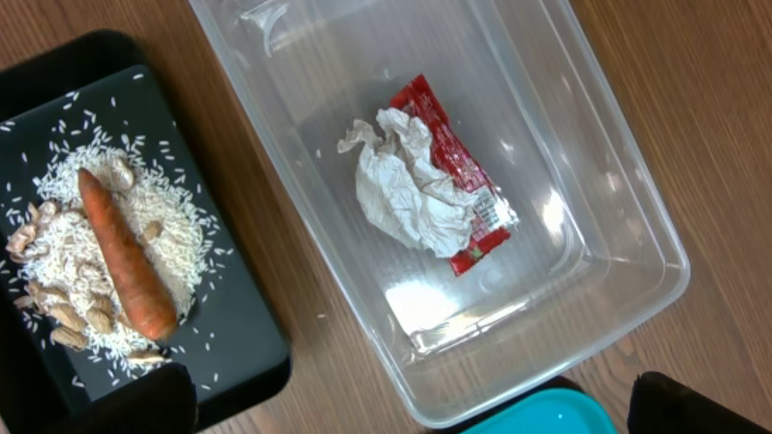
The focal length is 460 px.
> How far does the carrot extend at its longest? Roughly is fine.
About 13 centimeters
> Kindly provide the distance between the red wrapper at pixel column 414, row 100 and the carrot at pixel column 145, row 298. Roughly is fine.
About 23 centimeters
